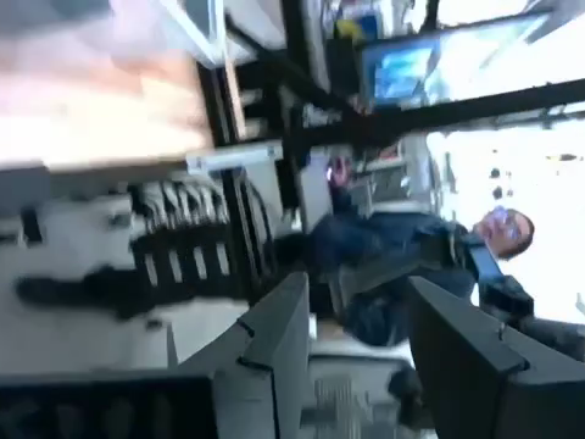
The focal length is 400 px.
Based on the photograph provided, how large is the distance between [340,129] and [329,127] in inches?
0.69

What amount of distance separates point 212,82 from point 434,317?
640 millimetres

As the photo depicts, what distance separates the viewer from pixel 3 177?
23.3 cm

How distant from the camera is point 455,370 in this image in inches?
2.85

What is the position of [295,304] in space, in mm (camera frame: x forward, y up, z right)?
(84, -18, 1)

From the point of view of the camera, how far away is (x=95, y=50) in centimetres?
40.8

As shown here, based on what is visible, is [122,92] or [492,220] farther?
[492,220]

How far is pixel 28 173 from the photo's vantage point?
24.9cm

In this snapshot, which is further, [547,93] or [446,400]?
[547,93]

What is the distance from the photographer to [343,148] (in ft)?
2.063

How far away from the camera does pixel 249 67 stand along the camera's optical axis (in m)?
0.702

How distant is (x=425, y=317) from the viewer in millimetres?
86

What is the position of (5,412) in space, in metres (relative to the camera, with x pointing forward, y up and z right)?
(0.038, -0.018, -0.026)

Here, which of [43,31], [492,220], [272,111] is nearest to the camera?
[43,31]

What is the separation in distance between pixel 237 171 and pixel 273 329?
0.577 metres

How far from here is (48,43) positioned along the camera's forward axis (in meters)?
0.350

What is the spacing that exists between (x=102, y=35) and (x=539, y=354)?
47.8cm

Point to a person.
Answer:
[422,249]
